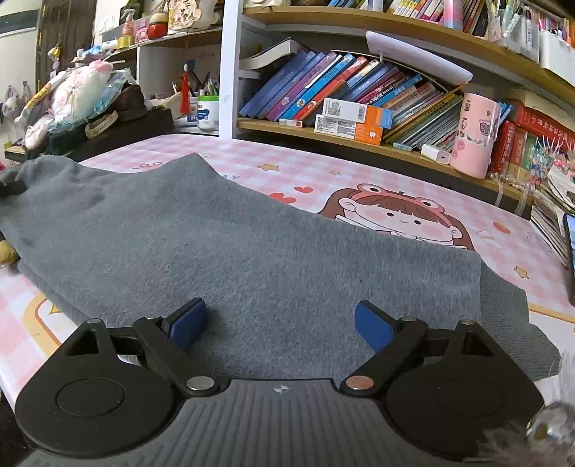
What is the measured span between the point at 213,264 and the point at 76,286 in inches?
3.72

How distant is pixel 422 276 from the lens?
0.493 ft

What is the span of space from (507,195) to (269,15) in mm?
651

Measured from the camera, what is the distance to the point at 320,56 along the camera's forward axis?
526 millimetres

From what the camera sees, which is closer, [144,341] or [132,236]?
[144,341]

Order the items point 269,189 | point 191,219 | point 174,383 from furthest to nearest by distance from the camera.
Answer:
1. point 269,189
2. point 191,219
3. point 174,383

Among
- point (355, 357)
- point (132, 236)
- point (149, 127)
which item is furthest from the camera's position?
point (149, 127)

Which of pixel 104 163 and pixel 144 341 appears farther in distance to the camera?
pixel 104 163

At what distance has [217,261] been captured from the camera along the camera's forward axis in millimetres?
165

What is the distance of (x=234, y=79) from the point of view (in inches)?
20.98

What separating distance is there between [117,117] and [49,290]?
1.944 ft

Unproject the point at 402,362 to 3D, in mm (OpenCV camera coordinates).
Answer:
(32, 35, 63)

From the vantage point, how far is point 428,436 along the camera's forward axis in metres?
0.036

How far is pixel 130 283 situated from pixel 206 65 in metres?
0.976

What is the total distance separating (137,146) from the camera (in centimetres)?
53.3

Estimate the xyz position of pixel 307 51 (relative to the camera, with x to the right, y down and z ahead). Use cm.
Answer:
(5.4, -45.5, 56.7)

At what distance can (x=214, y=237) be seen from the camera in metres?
0.187

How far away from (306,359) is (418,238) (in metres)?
0.218

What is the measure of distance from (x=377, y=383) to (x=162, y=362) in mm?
55

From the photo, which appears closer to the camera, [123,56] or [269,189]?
[269,189]

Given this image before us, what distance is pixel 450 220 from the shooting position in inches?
12.95

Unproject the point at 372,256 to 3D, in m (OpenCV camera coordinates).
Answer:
(0.053, 0.014, 0.164)

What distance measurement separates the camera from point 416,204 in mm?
364
